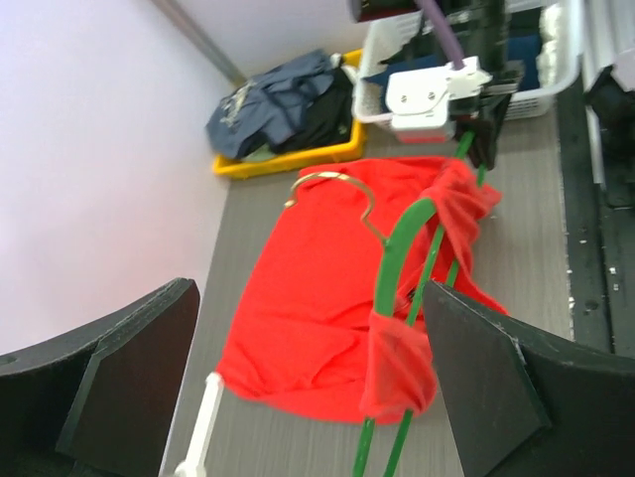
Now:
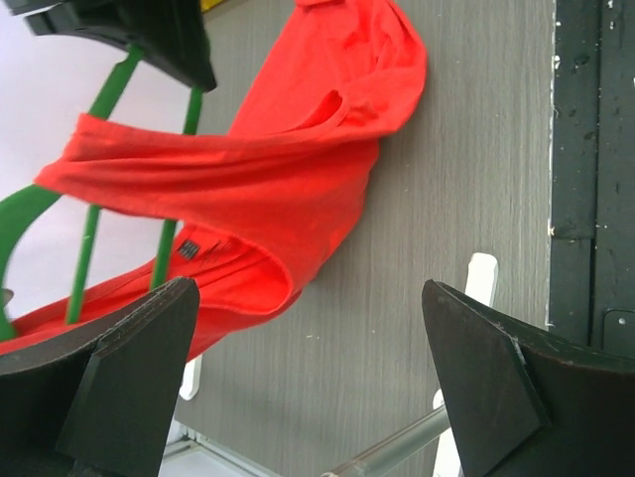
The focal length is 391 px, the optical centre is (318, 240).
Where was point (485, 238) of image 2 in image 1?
hidden
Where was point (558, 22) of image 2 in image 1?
[570, 271]
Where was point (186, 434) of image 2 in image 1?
out of view
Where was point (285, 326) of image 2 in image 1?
out of view
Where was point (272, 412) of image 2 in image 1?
out of view
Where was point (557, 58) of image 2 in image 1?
[572, 300]
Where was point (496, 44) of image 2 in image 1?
[520, 277]
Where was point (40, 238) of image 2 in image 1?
hidden
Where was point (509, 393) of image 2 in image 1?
on the gripper
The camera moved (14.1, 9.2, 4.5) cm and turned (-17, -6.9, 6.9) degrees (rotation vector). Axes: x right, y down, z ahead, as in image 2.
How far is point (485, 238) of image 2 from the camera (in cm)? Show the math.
In image 1: hidden, so can't triangulate
Depth ≈ 47.1 cm
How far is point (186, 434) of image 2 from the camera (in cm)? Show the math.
In image 1: out of view, so can't triangulate
Depth ≈ 84.2 cm
